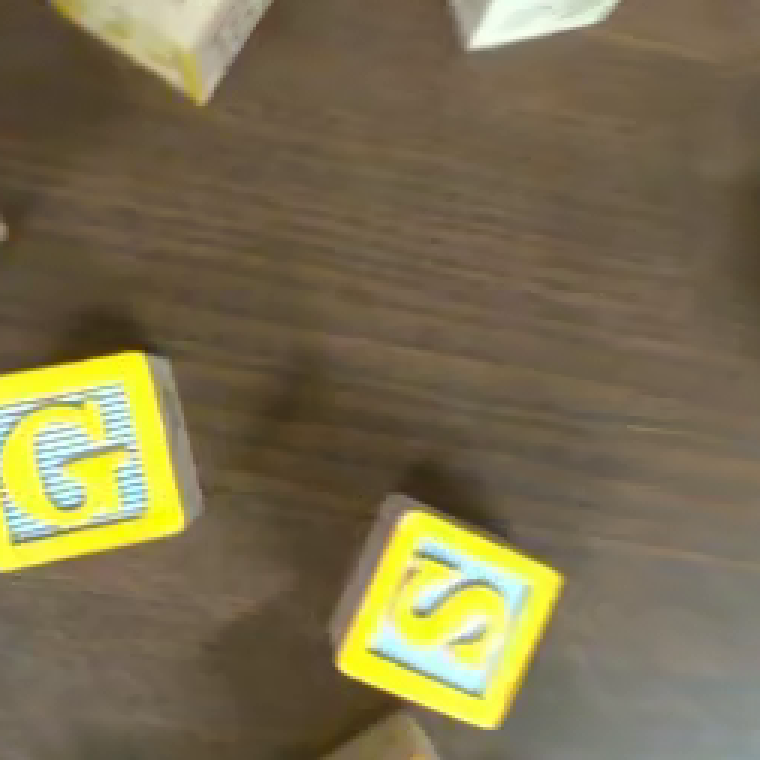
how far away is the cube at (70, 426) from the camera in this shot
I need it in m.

0.156 m, roughly.

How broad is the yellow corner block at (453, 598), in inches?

Probably around 1.3 in.

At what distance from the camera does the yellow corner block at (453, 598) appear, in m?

Close to 0.169 m.

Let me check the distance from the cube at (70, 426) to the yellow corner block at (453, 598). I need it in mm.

roughly 69 mm

